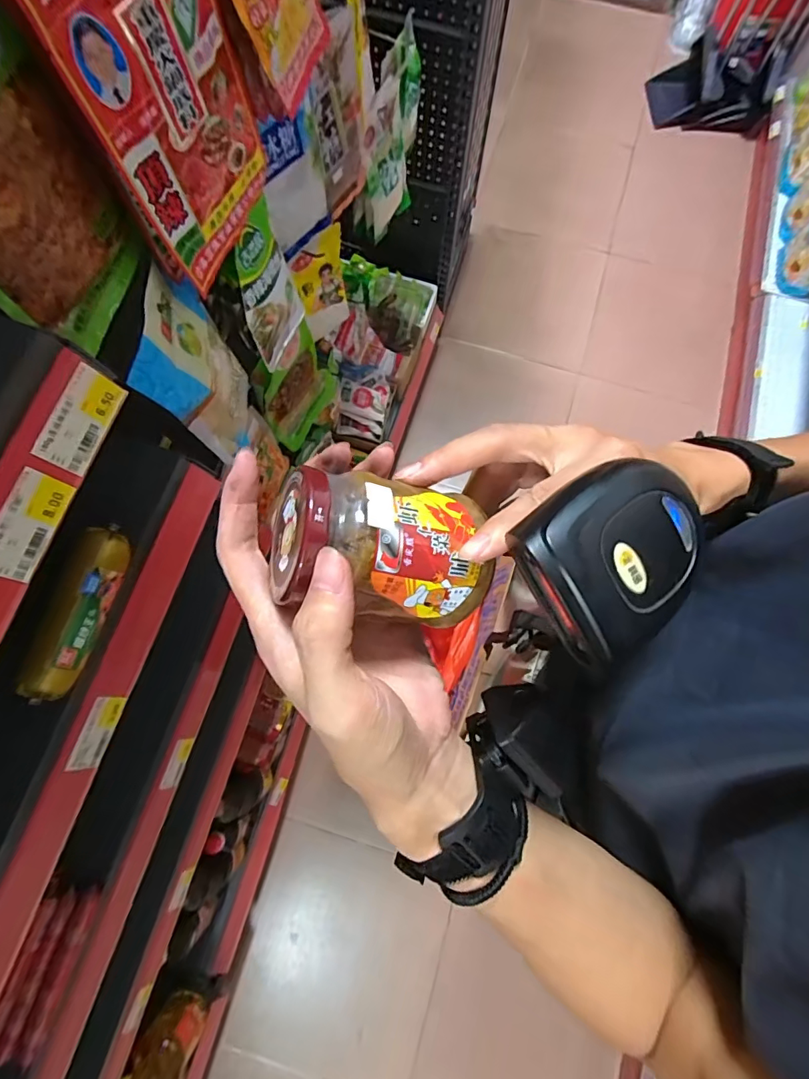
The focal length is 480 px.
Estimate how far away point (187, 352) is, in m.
0.47
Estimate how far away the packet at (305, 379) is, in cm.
77.0
